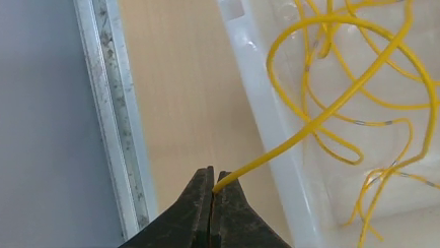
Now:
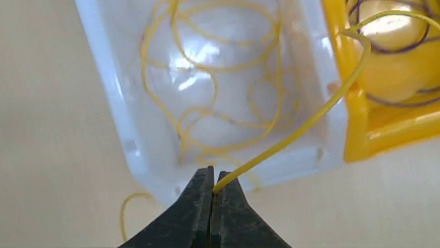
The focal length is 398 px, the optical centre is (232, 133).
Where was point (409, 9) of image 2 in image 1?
out of view
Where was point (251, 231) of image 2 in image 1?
on the gripper
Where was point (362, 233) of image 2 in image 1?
out of view
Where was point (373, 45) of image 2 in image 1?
out of view
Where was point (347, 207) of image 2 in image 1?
out of view
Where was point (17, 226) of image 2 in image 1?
hidden
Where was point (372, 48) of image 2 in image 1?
out of view
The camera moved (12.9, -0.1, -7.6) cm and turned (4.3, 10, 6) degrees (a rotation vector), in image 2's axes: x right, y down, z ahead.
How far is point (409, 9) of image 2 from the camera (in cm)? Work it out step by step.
Same point in image 1: out of view, so can't triangulate
Depth by eye ≈ 26.7 cm
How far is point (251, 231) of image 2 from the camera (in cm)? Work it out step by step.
Same point in image 1: it moves with the camera, so can't triangulate
Depth by eye ≈ 8.8 cm
